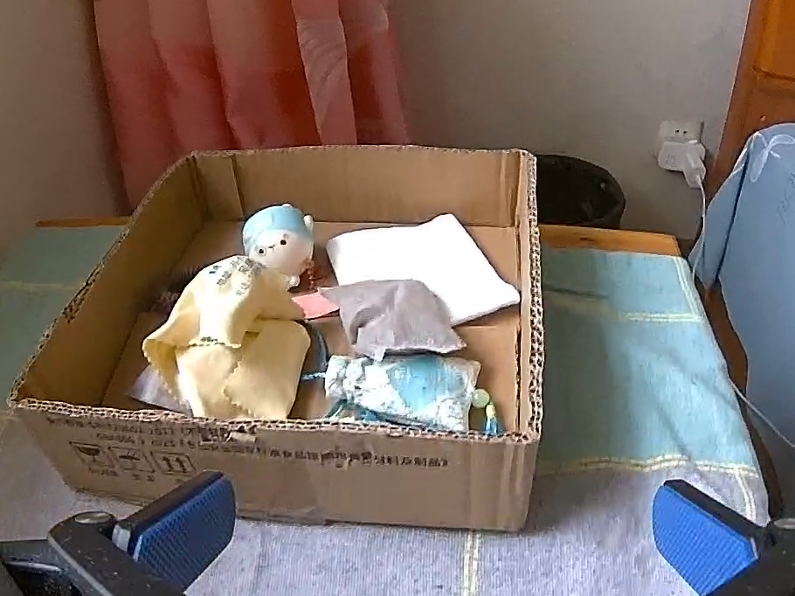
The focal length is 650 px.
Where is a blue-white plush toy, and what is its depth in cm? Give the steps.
Pixel: (276, 238)
Edge pixels: (252, 215), (311, 260)
Span in pixels = √((311 - 252)² + (260 - 215)²) = 74 px
Actual span ≈ 4.9 cm
Distance = focal length · actual span / span in pixels = 650 · 4.9 / 74 = 43.0 cm
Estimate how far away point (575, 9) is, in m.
1.013
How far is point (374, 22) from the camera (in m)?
0.793
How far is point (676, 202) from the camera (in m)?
1.263
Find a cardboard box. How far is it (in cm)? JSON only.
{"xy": [291, 470], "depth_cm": 27.7}
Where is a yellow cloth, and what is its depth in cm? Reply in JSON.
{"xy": [232, 343], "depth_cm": 31.4}
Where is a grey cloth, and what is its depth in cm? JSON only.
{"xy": [397, 316], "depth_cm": 35.1}
